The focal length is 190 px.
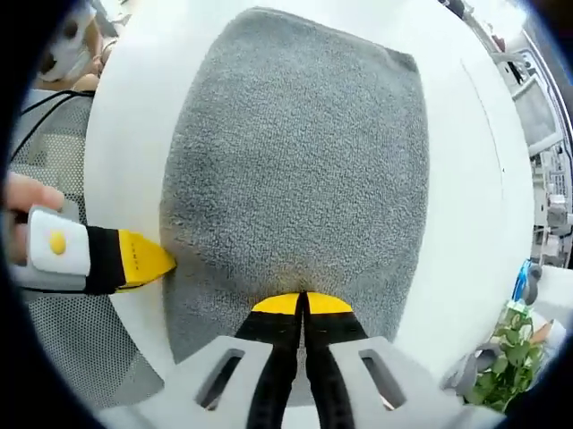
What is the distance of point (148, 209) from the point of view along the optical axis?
4.12 inches

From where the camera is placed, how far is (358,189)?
126mm

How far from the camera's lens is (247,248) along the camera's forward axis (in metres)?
0.12

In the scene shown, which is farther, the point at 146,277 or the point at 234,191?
the point at 234,191

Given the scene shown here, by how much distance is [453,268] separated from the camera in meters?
0.15

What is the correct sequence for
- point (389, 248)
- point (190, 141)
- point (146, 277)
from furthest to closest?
point (389, 248)
point (190, 141)
point (146, 277)

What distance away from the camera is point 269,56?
113 mm

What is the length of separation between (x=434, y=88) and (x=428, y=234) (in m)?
0.17

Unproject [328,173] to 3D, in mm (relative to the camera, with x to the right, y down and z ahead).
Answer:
(21, -23, 123)

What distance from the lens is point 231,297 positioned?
111mm

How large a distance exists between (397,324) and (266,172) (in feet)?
0.59

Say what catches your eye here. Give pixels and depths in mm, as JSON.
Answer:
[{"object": "grey terry towel", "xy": [300, 170], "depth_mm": 121}]

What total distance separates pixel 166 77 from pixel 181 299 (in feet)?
0.59

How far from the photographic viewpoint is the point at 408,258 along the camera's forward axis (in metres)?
0.14

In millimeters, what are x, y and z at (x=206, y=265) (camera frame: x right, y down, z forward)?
(-59, 38, 111)

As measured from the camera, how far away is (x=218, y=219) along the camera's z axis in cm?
11.3

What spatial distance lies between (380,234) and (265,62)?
158 mm

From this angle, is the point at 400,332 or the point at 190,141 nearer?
the point at 190,141
